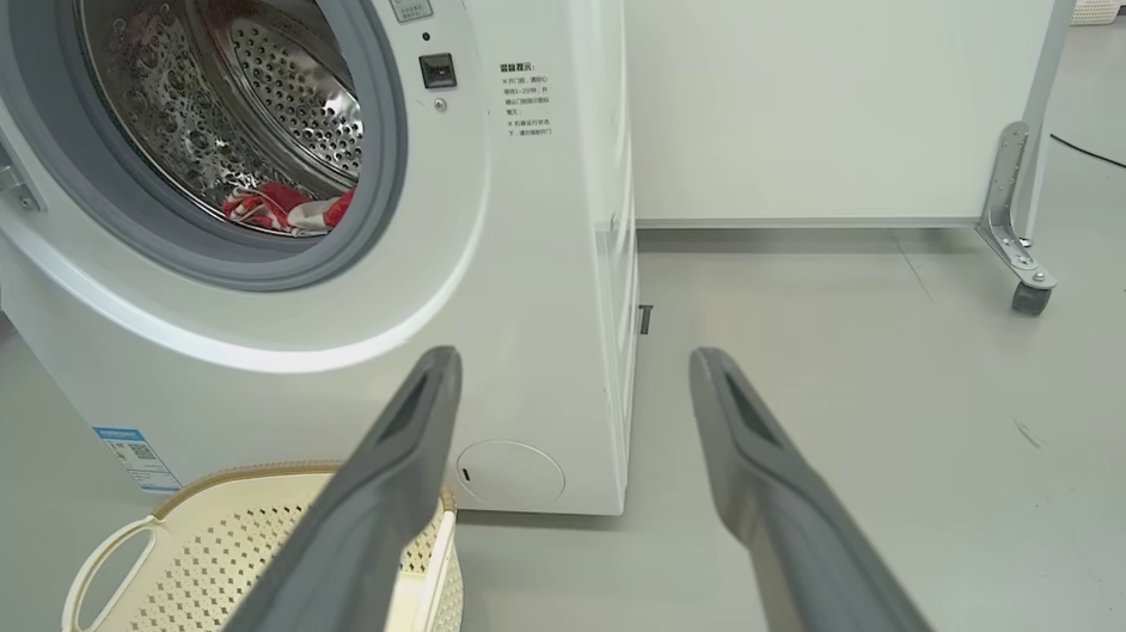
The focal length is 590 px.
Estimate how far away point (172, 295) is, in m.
0.515
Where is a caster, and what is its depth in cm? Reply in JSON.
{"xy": [1027, 304], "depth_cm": 79.9}
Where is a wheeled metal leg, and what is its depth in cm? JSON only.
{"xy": [996, 224], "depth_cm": 88.8}
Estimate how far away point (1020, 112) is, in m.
0.797
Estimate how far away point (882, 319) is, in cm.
83.4
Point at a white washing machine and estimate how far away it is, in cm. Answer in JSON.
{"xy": [203, 59], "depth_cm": 70.7}
